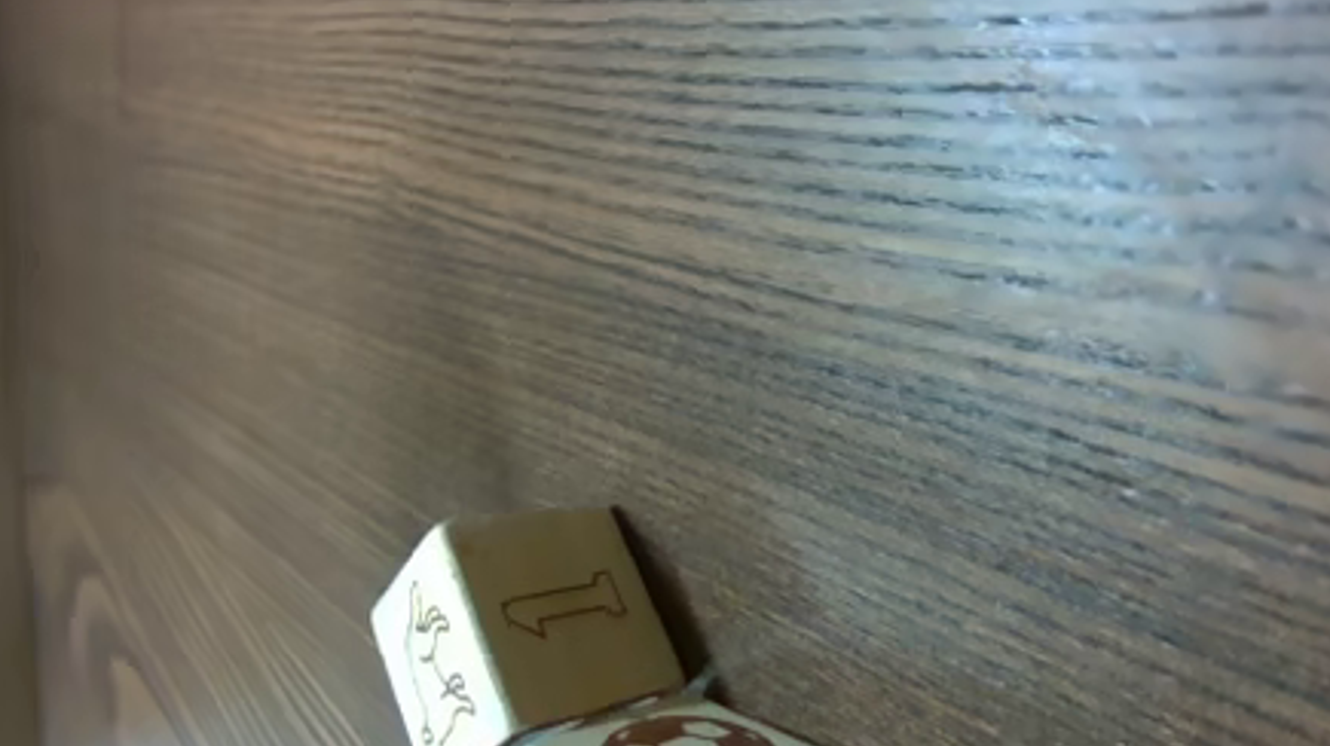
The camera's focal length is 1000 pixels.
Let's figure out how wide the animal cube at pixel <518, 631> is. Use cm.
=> 3.8 centimeters
